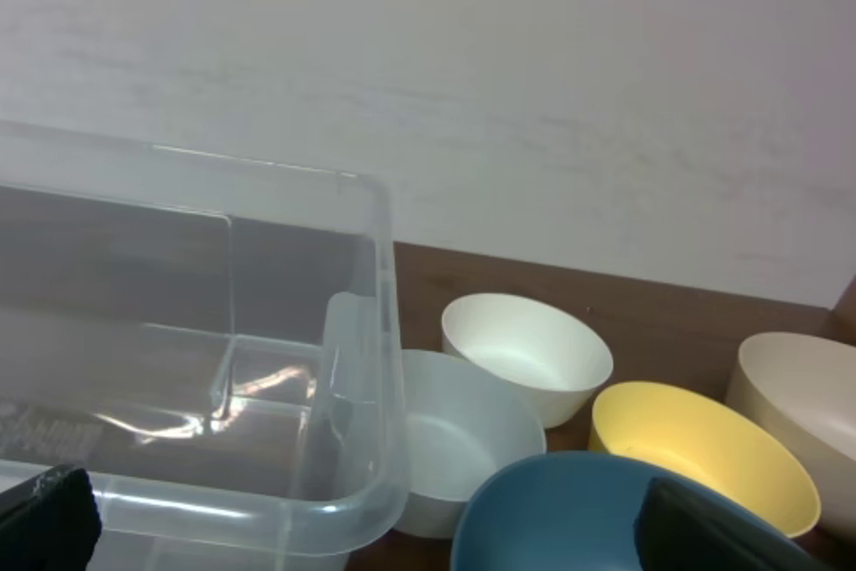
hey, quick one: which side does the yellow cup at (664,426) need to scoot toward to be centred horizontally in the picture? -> left
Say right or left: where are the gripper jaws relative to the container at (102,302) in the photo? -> right
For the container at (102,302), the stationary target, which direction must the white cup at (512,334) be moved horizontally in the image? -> left
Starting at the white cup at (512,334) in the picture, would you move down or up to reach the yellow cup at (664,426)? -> down
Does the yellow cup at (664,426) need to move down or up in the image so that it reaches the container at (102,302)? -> up
